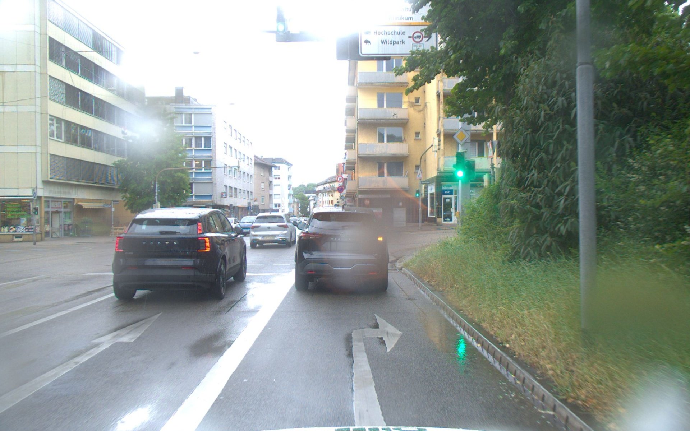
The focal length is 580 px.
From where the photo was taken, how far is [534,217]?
9.27 meters

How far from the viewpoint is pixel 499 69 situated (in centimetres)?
1236

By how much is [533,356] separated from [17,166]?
48.2m

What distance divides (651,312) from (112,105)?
60.8 metres

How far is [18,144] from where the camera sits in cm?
4490

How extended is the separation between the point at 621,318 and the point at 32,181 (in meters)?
48.3

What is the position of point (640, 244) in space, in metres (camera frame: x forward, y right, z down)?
(6.69, 3.34, 0.36)

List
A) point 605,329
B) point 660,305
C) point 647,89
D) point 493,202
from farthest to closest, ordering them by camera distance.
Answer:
point 493,202
point 647,89
point 660,305
point 605,329

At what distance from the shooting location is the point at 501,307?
7.42m

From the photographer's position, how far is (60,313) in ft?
28.6

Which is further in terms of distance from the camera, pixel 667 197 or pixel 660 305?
pixel 667 197

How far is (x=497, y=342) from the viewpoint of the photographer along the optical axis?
6.82m

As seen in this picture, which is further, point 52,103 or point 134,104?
point 134,104

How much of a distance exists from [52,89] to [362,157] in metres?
26.1

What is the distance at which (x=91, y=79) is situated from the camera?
53507mm

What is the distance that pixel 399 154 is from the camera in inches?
2016

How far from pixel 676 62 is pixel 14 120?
160 feet

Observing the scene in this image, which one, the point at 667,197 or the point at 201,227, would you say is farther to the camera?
the point at 201,227

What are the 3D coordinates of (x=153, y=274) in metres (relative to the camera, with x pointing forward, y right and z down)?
(9.17, -3.12, 0.95)

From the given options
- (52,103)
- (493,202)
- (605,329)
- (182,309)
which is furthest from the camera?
(52,103)

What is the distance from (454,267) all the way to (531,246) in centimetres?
228

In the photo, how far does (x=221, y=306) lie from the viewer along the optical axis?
30.7 feet

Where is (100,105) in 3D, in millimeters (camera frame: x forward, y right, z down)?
(55729, -24068, -9742)
